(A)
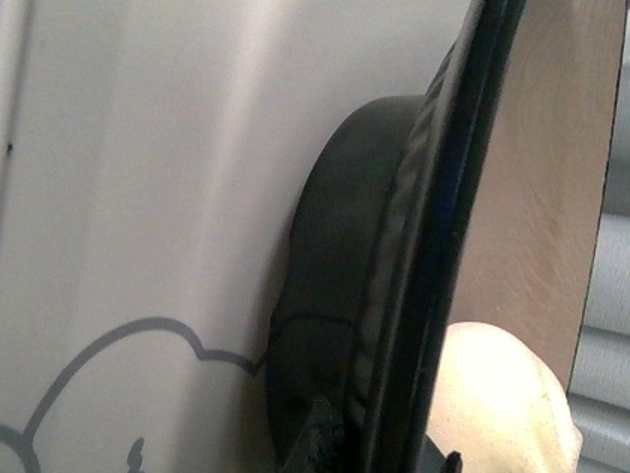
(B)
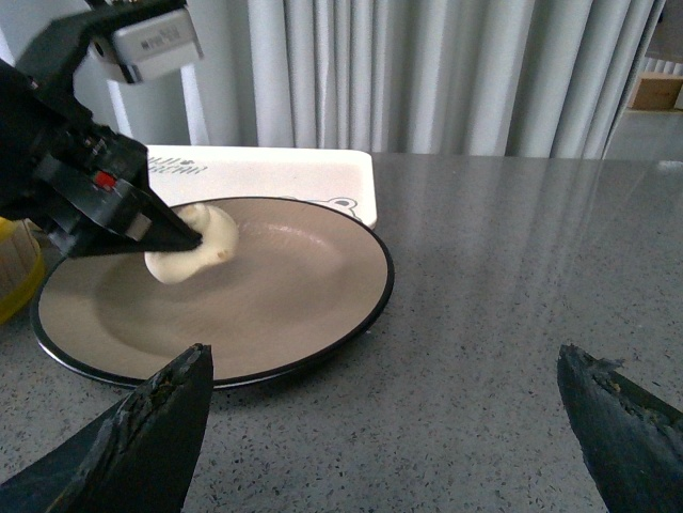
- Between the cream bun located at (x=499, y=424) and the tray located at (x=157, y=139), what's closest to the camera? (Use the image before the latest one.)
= tray
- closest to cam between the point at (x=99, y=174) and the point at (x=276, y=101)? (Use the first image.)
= point at (x=99, y=174)
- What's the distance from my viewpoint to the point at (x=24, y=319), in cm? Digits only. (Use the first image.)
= 7.2
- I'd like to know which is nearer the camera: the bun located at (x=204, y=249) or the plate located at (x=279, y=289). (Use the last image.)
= bun
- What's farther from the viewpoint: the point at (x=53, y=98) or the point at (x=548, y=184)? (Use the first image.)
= point at (x=548, y=184)
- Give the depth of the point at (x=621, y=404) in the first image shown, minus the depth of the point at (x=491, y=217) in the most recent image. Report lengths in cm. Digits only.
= -16.5
